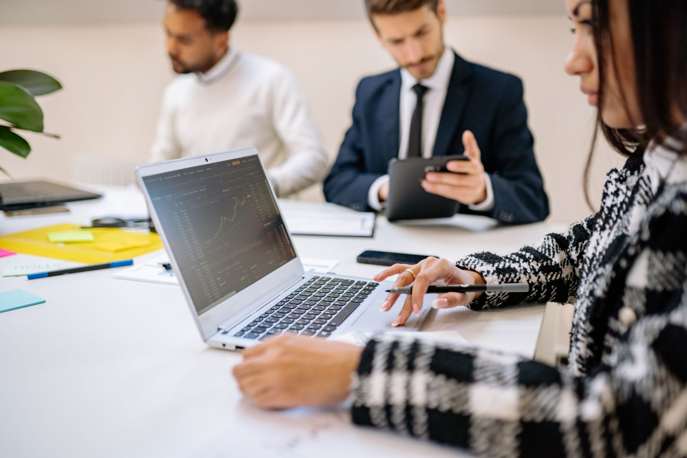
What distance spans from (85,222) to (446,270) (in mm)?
1058

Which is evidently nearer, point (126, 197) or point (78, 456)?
point (78, 456)

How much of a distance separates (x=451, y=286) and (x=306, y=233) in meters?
0.60

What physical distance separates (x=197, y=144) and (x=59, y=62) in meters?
1.42

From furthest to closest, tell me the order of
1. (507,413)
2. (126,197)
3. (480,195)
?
(126,197) → (480,195) → (507,413)

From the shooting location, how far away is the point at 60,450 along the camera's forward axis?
47 centimetres

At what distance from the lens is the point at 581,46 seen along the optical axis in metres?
0.58

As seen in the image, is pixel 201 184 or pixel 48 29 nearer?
pixel 201 184

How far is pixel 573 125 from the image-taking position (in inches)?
92.3

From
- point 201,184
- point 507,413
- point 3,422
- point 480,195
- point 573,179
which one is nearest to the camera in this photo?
point 507,413

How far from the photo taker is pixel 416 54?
1731mm

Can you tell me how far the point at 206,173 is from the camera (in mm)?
754

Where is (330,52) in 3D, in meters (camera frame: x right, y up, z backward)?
(-0.07, 0.91, -2.65)

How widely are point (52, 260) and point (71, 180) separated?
7.76 feet

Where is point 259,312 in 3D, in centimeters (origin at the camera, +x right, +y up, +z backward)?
(-12, -12, -72)

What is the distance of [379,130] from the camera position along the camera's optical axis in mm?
1877

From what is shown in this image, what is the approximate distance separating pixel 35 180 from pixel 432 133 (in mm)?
1461

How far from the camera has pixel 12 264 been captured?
1.02 m

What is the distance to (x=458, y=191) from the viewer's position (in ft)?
4.28

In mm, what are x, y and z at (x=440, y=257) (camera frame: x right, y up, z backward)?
(206, -59, -1091)

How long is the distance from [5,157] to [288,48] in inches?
82.7

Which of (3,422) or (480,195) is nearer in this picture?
(3,422)

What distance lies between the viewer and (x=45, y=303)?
83cm
